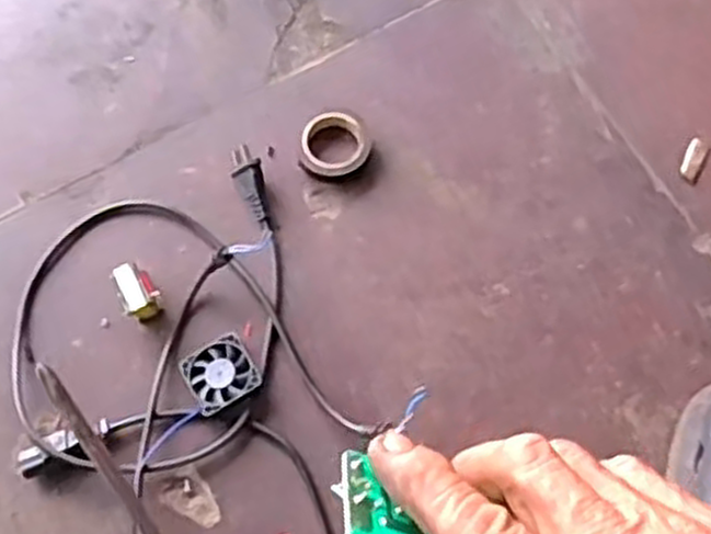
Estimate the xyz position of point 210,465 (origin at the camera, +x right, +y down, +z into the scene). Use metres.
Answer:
(-0.108, 0.145, 0.656)

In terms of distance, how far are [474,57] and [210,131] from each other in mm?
242

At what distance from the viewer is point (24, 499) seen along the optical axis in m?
0.647

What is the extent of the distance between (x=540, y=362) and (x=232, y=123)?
32.2 cm

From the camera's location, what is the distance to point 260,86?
75.0 centimetres

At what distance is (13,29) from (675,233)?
0.600m

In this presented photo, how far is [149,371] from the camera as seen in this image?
67.5 centimetres

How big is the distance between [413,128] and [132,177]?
24.1 centimetres

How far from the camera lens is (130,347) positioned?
68.1 centimetres

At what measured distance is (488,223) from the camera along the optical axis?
0.713 m

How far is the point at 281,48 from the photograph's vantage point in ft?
2.497

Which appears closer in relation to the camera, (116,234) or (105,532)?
(105,532)

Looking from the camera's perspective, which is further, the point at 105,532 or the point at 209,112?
the point at 209,112

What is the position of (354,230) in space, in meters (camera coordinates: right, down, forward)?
(-0.001, -0.031, 0.716)

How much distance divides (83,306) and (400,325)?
0.829 ft

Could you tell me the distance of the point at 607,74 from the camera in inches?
29.78

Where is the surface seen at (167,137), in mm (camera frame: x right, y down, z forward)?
(-162, -112, 734)

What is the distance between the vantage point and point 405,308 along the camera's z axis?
2.285 ft

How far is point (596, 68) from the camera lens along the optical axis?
75.9cm

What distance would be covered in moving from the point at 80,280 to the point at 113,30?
23.2 cm
